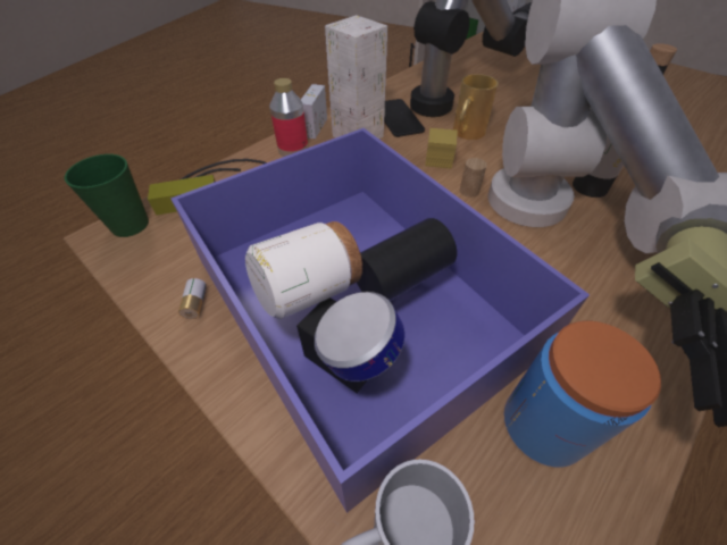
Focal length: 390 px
1. How far from the camera would you say point (298, 92) is?
2.639 m
2. How far from the camera would you say point (283, 80) is?
0.689 m
3. How far from the camera would you say the can at (360, 336) is?
0.356 m
4. How far from the camera would you say the phone at (401, 119) is?
0.845 m
5. How far from the camera would you say the block at (441, 148) is?
0.713 m
6. How far from the camera would you say point (384, 485) is?
0.317 m
7. How far into the scene is point (527, 349), counting from the camera?
0.384 m
8. Which is farther away in this picture, point (542, 277) or point (525, 56)?
point (525, 56)
